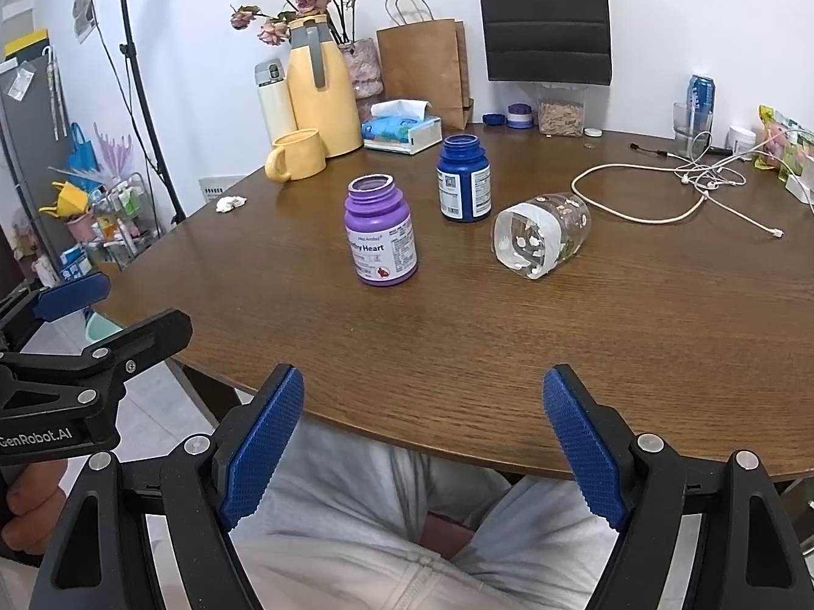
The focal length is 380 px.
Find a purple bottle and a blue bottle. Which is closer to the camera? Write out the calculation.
Purple bottle: at (379, 231), depth ≈ 33.7 cm
Blue bottle: at (463, 177), depth ≈ 42.1 cm
Comparison: 33.7 < 42.1
Closer to the camera: purple bottle
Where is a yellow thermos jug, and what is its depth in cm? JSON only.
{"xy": [323, 88], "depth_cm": 66.5}
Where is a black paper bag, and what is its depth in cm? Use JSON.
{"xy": [543, 5], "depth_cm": 56.2}
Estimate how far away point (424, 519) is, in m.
0.38
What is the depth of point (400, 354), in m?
0.30
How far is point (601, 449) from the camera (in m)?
0.07
